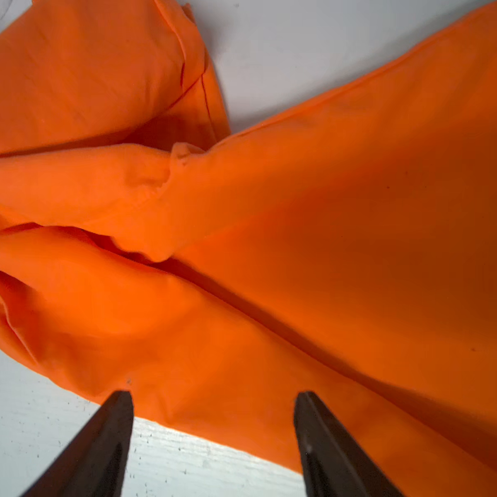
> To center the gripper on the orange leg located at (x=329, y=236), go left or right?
right
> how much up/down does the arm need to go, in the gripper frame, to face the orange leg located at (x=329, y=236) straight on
1.5 cm up
